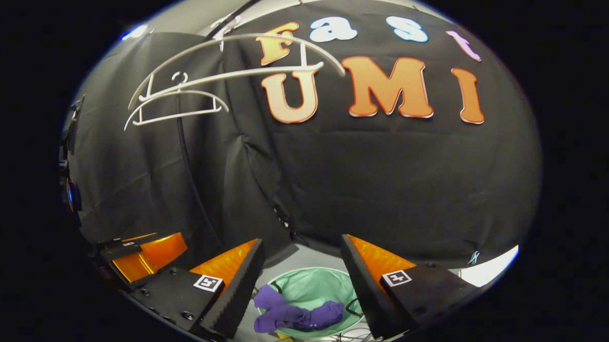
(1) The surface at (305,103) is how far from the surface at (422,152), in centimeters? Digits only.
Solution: 58.8
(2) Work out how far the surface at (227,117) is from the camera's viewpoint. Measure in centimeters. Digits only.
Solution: 85.4
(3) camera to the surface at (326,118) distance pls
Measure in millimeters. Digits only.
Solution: 709
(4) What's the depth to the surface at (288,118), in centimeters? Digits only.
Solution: 80.4
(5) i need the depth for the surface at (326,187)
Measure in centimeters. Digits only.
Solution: 85.8
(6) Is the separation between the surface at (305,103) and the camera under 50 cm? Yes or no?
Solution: No
